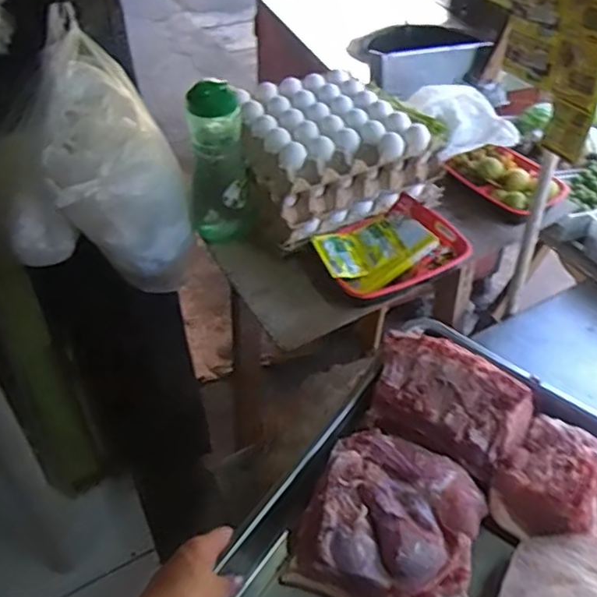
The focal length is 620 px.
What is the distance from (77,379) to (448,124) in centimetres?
93.0

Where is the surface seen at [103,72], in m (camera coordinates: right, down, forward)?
(-0.283, -0.333, 0.899)

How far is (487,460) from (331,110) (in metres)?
0.587

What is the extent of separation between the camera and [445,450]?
67.9cm

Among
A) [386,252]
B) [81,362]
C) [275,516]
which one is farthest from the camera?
[81,362]

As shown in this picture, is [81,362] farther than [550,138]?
Yes

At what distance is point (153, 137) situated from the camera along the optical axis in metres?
0.849

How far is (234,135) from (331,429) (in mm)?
434

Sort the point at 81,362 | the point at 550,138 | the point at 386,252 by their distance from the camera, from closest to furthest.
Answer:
the point at 550,138 → the point at 386,252 → the point at 81,362

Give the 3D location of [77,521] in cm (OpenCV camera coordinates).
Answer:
(-47.0, 46.7, 152.8)

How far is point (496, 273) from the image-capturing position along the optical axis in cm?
103.6

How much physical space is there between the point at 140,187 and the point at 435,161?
1.498ft

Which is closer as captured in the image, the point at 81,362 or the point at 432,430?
the point at 432,430

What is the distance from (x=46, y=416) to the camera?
4.747 feet

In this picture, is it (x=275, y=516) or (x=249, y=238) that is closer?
(x=275, y=516)

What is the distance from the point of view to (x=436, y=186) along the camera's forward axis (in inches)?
38.94

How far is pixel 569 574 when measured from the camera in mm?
546

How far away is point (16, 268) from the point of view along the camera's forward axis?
1.161 m

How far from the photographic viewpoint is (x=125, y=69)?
97.5 cm

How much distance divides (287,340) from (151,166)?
29.8 cm

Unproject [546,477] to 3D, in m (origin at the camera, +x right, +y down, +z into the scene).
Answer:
(0.245, 0.170, 0.624)

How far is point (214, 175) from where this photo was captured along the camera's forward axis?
915 millimetres

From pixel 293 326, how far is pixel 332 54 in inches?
58.36
